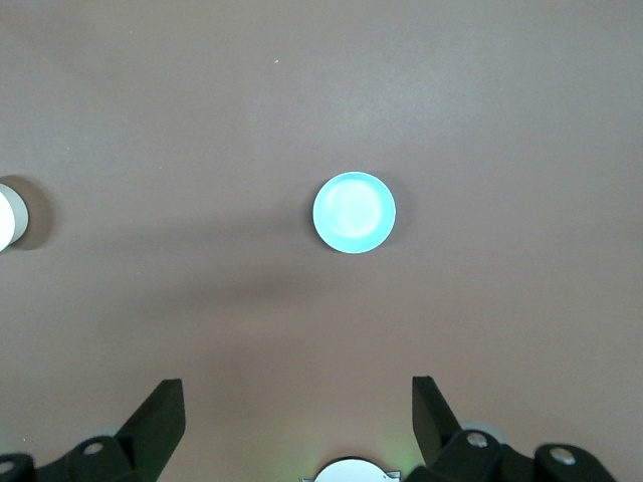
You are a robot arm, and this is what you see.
Operator: From this vantage point, how far off is the sky blue bowl at (x=354, y=213) (inches)? Leave out the unit. If it isn't there, say "absent".
Robot: 23.6
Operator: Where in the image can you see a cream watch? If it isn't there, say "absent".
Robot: absent
